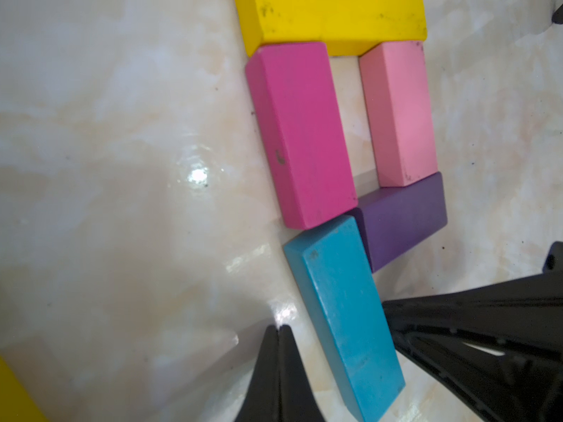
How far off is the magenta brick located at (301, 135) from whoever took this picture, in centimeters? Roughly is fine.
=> Approximately 8 centimeters.
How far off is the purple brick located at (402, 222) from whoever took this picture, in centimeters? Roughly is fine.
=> Approximately 11 centimeters.
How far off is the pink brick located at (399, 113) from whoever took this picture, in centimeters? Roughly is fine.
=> Approximately 11 centimeters.
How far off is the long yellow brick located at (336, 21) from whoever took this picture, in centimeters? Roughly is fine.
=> Approximately 9 centimeters.
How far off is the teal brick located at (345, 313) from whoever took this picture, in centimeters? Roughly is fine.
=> Approximately 9 centimeters.
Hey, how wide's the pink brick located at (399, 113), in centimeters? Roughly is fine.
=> The pink brick located at (399, 113): about 3 centimeters.
